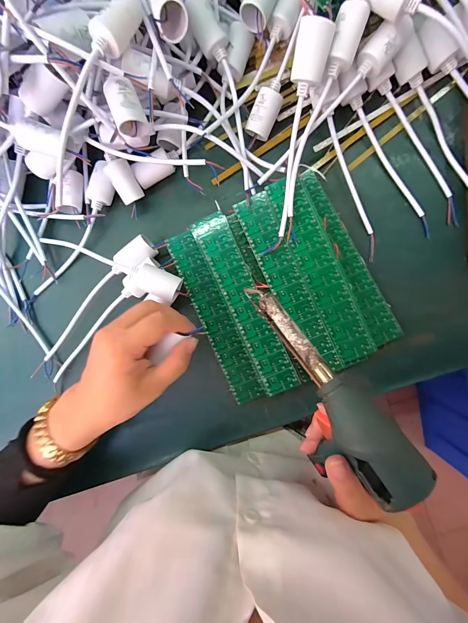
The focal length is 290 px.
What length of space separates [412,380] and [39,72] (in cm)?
47.6

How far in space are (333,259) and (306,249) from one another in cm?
2.9

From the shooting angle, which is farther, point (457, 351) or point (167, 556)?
point (457, 351)

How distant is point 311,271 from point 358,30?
218 millimetres

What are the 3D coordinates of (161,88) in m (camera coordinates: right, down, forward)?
(-0.069, -0.210, 0.272)

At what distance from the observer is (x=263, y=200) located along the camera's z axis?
12.14 inches

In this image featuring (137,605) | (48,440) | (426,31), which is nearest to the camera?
(137,605)

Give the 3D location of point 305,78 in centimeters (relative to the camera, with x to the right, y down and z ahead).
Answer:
(6.7, -21.7, 26.9)

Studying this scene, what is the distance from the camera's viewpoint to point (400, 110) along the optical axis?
318 millimetres

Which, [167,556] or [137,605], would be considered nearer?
[137,605]

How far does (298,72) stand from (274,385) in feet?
0.997

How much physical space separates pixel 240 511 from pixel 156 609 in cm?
7.7

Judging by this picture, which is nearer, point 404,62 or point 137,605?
point 137,605

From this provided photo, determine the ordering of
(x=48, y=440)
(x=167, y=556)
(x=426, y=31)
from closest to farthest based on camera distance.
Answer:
(x=167, y=556) → (x=48, y=440) → (x=426, y=31)

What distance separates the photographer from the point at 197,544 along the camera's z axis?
206 mm

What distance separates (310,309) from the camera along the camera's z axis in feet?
1.010

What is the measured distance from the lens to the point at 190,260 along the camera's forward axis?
330 mm

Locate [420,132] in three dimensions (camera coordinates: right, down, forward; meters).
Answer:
(0.208, -0.200, 0.323)

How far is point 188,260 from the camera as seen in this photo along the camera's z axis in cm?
33.0

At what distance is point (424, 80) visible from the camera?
12.40 inches

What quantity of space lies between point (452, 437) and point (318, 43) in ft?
3.482

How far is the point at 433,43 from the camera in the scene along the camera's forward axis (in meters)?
0.289

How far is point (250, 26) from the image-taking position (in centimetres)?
29.5
